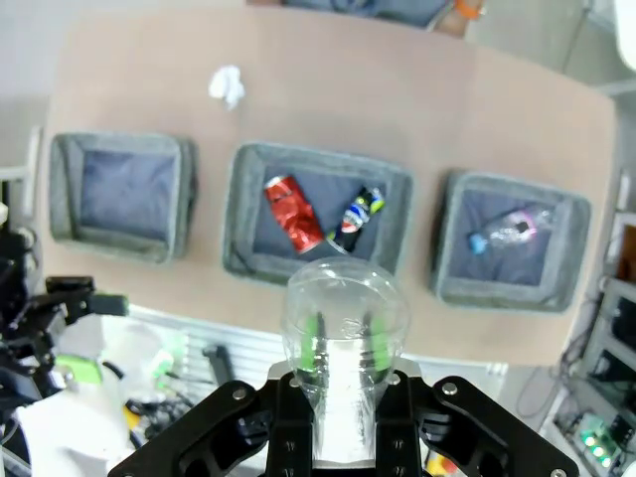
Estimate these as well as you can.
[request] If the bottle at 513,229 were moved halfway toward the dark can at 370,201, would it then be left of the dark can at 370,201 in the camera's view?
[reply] No
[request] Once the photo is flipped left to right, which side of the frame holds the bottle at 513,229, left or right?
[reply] Left
